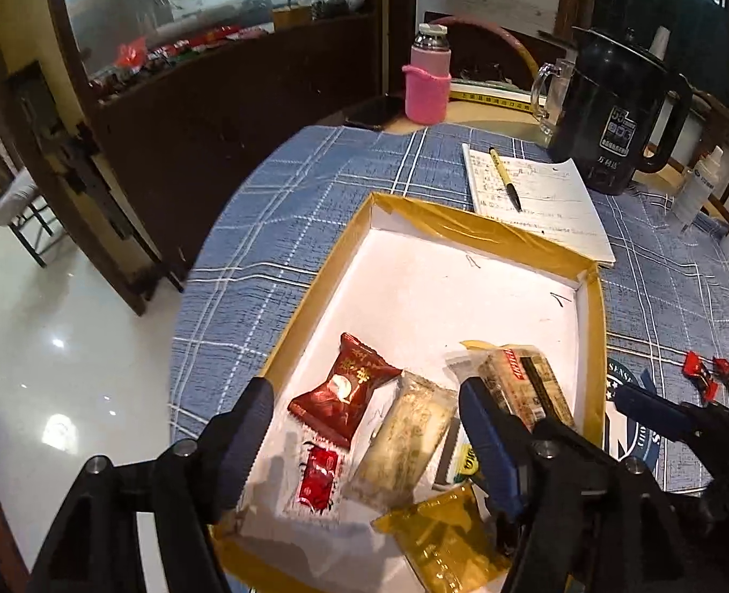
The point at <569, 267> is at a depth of 27 cm.
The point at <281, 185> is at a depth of 42 cm.
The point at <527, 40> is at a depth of 101 cm.
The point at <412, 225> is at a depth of 31 cm.
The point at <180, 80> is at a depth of 76 cm.
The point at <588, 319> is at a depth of 24 cm.
